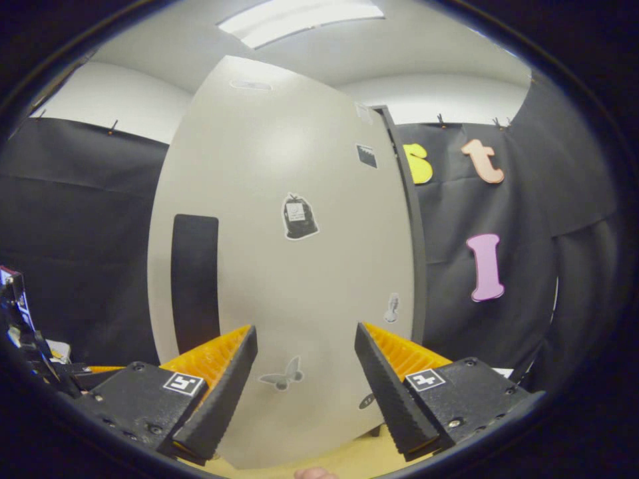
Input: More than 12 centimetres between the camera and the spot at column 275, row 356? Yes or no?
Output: yes
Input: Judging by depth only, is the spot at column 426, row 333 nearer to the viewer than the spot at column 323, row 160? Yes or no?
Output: no
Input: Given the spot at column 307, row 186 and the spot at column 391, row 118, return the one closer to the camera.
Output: the spot at column 307, row 186
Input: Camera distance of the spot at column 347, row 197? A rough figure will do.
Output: 26 centimetres
